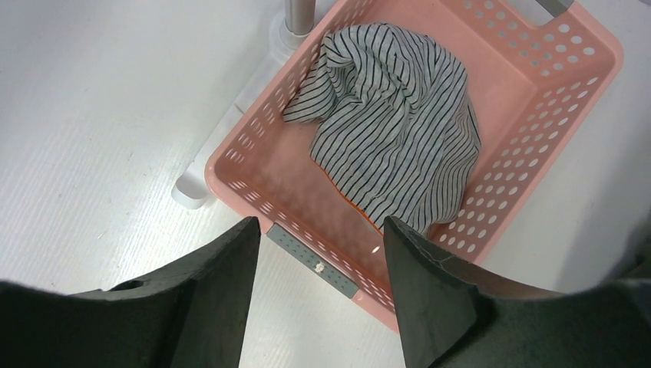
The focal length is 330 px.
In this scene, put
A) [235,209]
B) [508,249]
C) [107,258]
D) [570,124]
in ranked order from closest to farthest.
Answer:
1. [235,209]
2. [570,124]
3. [107,258]
4. [508,249]

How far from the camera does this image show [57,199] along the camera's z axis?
30.0 cm

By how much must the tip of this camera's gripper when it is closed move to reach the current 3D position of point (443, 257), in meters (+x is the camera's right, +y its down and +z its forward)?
(0.036, 0.004, -0.055)

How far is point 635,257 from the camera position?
0.34m

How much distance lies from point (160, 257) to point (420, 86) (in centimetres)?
27.3

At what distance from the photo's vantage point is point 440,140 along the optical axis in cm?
28.2

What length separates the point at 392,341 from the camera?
13.02 inches

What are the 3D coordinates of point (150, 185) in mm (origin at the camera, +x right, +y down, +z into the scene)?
(-162, 0, 309)

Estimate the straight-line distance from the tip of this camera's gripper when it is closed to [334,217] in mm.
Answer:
176

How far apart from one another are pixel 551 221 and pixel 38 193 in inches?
19.88

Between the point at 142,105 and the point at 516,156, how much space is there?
349mm

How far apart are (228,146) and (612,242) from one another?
41.1 cm

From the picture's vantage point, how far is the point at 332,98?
286 mm

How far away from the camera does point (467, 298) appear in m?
0.06

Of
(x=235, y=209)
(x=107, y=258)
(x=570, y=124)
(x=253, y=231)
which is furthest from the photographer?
(x=107, y=258)

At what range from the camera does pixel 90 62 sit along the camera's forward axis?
30.4 centimetres

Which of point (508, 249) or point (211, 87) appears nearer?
point (211, 87)

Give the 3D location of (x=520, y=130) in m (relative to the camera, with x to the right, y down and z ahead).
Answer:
(0.193, -0.054, 0.324)

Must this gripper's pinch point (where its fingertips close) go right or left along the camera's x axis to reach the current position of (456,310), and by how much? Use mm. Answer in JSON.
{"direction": "right", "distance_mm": 29}

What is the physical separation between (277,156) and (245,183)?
4.1 cm

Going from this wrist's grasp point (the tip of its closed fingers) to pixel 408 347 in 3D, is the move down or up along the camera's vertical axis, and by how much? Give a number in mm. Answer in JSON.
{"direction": "down", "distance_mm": 36}

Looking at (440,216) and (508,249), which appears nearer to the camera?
(440,216)

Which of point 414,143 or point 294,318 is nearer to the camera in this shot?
point 414,143

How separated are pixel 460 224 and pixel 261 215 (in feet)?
0.60

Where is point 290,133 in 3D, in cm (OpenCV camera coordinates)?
(-3.2, -5.0, 32.0)

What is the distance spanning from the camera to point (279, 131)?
319 mm

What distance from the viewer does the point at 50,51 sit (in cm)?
30.1
